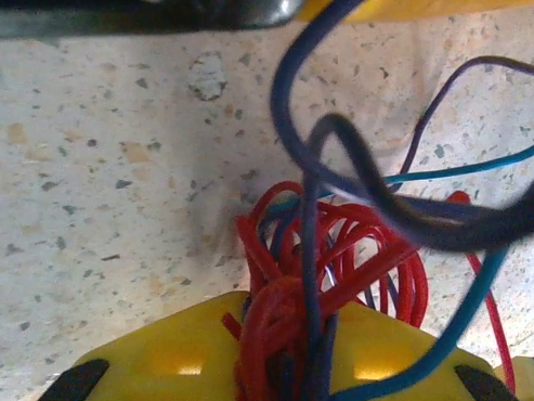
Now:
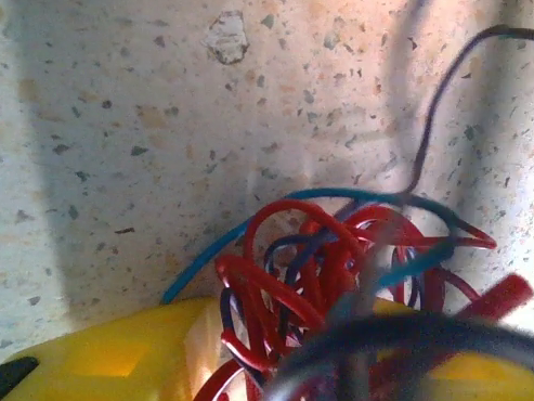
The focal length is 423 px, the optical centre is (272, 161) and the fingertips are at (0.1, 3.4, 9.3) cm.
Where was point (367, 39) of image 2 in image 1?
[340, 71]
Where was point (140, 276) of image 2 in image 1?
[126, 299]
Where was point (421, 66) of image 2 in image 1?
[393, 93]
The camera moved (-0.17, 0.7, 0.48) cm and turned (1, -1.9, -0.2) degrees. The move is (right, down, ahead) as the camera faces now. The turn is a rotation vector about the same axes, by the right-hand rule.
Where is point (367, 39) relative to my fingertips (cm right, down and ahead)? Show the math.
Match in image 1: (340, 71)
Lens distortion: small
With the camera's turn undone = (340, 71) rotated by (-1, 1.9, 0.2) degrees = (355, 78)
Disparity in y = 78 − 39 = 39 px
Pixels from centre = 78 − 161 = -83 px
Depth = (focal length × move down − pixels from centre × move ahead) / disparity = (423 × 0.7 − (-83) × 0.48) / 39 = (296.1 − (-39.84)) / 39 = 335.94 / 39 = 8.6 cm
Right of the camera = (x − centre x) × depth / focal length = (367 − 272) × 8.6 / 423 = 1.9 cm
Down from the camera = (y − centre y) × depth / focal length = (39 − 161) × 8.6 / 423 = -2.5 cm
Offset = (right, down, depth) − fingertips = (1.9, -2.5, 8.6) − (0.1, 3.4, 9.3) = (1.8, -5.9, -0.7) cm
Between the fingers? no
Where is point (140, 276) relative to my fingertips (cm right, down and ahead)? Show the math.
Match in image 1: (126, 299)
Lens distortion: small
With the camera's turn undone = (126, 299) rotated by (-1, 1.9, 0.2) degrees = (140, 305)
Disparity in y = 305 − 276 = 29 px
Pixels from centre = 305 − 161 = 144 px
Depth = (focal length × move down − pixels from centre × move ahead) / disparity = (423 × 0.7 − 144 × 0.48) / 29 = (296.1 − 69.12) / 29 = 226.98 / 29 = 7.8 cm
Right of the camera = (x − centre x) × depth / focal length = (140 − 272) × 7.8 / 423 = -2.4 cm
Down from the camera = (y − centre y) × depth / focal length = (276 − 161) × 7.8 / 423 = 2.1 cm
Offset = (right, down, depth) − fingertips = (-2.4, 2.1, 7.8) − (0.1, 3.4, 9.3) = (-2.5, -1.3, -1.5) cm
Between the fingers? no
